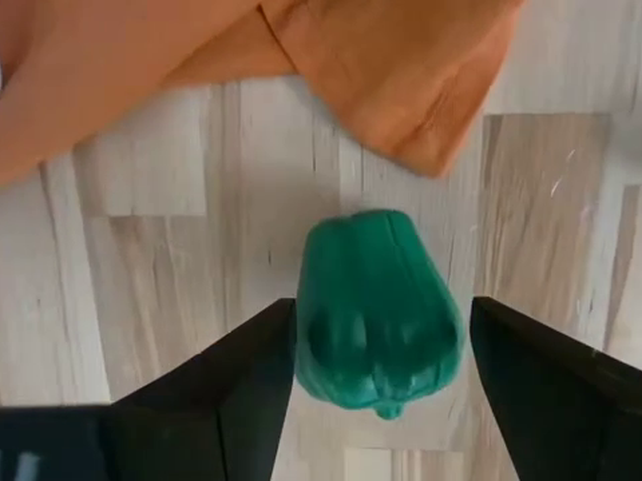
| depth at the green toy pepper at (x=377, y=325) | 0.10 m |
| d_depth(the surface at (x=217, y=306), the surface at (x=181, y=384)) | 0.09 m |
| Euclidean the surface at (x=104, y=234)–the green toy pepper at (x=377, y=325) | 0.10 m |
